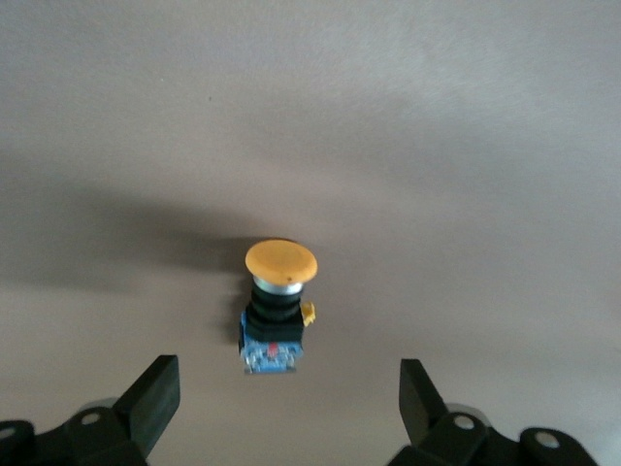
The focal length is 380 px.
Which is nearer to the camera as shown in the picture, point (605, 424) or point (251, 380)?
point (251, 380)

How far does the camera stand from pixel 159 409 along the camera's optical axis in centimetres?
13.2

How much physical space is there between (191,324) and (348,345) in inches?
4.20

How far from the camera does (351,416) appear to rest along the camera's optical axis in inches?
11.71

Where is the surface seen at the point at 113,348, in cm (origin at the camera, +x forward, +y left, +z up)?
(22.6, 12.2, -6.7)

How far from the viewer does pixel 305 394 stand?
0.905 feet

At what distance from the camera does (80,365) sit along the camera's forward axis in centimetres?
22.8

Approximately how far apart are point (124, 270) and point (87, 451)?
0.439 ft

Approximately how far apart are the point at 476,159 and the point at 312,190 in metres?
0.098

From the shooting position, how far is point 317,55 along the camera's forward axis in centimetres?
17.7

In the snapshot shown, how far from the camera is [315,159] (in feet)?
0.654

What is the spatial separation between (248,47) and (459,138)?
0.400ft

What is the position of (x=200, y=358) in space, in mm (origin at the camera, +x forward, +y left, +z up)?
(243, 74, -79)

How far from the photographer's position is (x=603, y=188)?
0.804 ft

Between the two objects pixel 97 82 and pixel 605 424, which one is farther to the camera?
pixel 605 424

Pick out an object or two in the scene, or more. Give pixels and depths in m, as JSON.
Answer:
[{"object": "button", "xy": [275, 308], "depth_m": 0.200}]

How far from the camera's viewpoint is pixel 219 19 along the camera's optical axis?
163 millimetres

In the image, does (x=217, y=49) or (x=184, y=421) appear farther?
(x=184, y=421)
